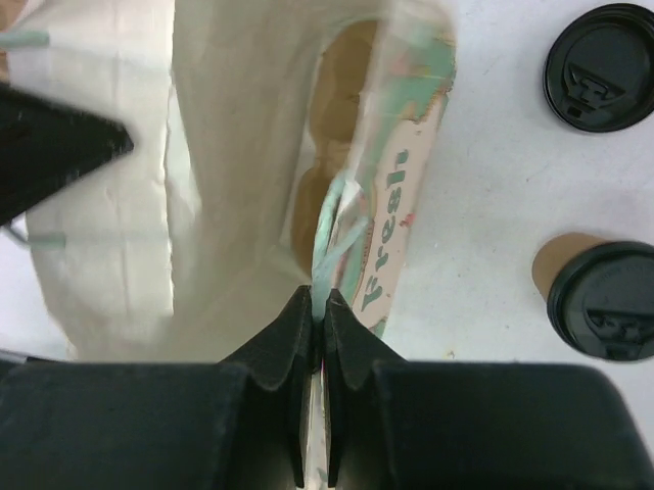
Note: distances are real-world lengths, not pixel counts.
(1) How far is the spot at x=624, y=312 away from the spot at x=90, y=176?
Solution: 33.1 cm.
(2) Work out how far the spot at x=634, y=218 is from the camera's viewpoint.
Solution: 35.0 cm.
(3) Quick one: depth of the spot at x=141, y=42?
Solution: 14.8 cm.
